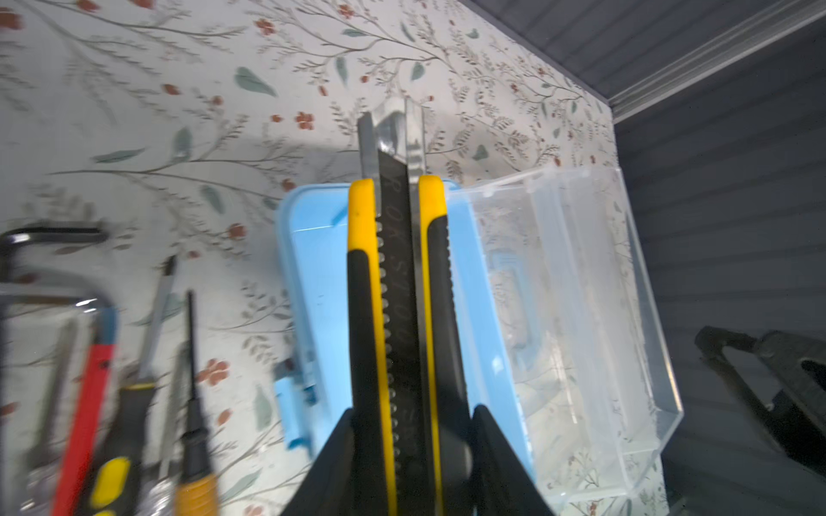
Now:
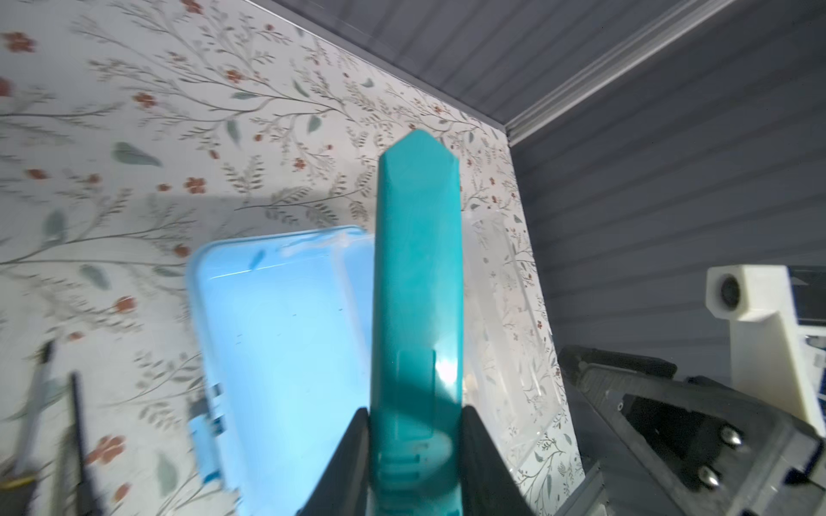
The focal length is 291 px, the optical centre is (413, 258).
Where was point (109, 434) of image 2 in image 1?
[217, 358]
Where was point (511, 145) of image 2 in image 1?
[615, 122]
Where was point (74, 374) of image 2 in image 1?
[190, 292]
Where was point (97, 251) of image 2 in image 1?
[215, 174]
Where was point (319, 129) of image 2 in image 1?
[422, 77]
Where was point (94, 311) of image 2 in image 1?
[210, 233]
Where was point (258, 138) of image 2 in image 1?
[364, 80]
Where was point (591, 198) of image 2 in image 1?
[718, 190]
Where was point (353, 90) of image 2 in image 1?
[458, 39]
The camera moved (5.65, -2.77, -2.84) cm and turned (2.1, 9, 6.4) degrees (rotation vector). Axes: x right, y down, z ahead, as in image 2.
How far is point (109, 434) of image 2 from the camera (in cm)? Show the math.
Same point in image 1: (217, 358)
Lens distortion: small, but non-square pixels can throw off triangulation
Depth by eye ~ 20.3 cm
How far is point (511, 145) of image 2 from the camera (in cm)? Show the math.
Same point in image 1: (615, 122)
Lens distortion: small, but non-square pixels can throw off triangulation
Depth by eye ~ 76.8 cm
